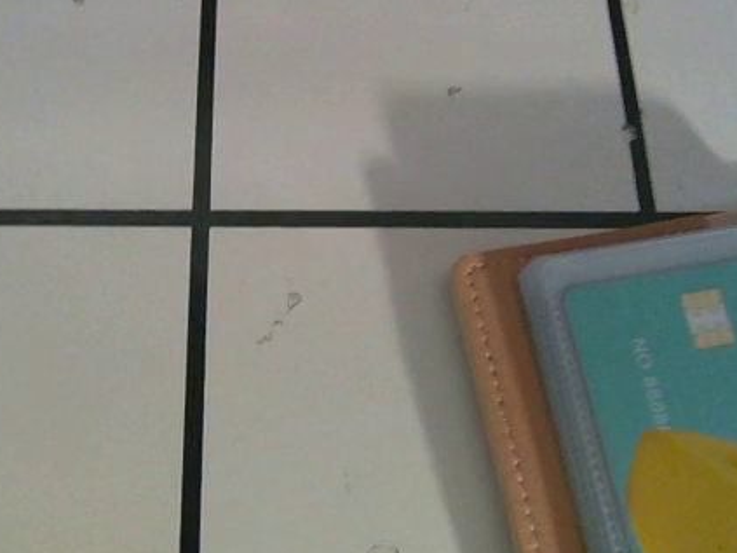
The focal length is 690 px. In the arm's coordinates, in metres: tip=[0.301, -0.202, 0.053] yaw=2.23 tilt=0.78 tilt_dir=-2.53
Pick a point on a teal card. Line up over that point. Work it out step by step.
Teal card: at (699, 349)
Spot straight below the gripper: (276, 457)
Error right in the picture ≈ 0.081 m
Error up in the picture ≈ 0.020 m
Picture right, in the arm's axes = (cos(yaw), sin(yaw)) = (cos(2.23), sin(2.23)) = (-0.612, 0.790)
Picture up, in the arm's axes = (-sin(yaw), cos(yaw)) = (-0.790, -0.612)
Move = error right * picture right + error up * picture up = 0.081 * (-0.612, 0.790) + 0.020 * (-0.790, -0.612) = (-0.065, 0.052) m
Goal = tip + move = (0.301, -0.202) + (-0.065, 0.052) = (0.236, -0.150) m
Distance to move = sqrt((-0.065)^2 + 0.052^2) = 0.083 m
Lined up before moving (within 0.02 m)? 0.083 >= 0.02, so no
